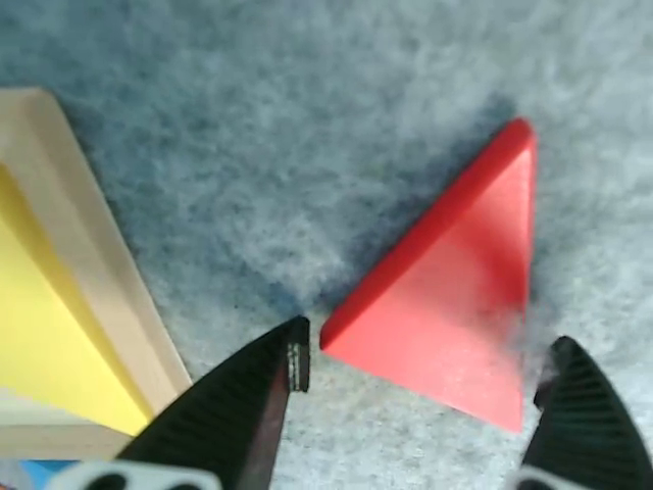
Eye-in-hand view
- Please tell me the depth of the red triangle at x=449, y=307 as seen from the camera.
1. 4.0 inches
2. 8.3 inches
- 1. 4.0 inches
- Find the real distance, not the image one, between point x=384, y=413 and the red triangle at x=449, y=307.
1. 2.3 inches
2. 0.6 inches
3. 1.2 inches
4. 4.5 inches
- 1. 2.3 inches
- Depth comparison between point x=336, y=451 and point x=337, y=177: which is farther?
1. point x=336, y=451
2. point x=337, y=177
- 1. point x=336, y=451
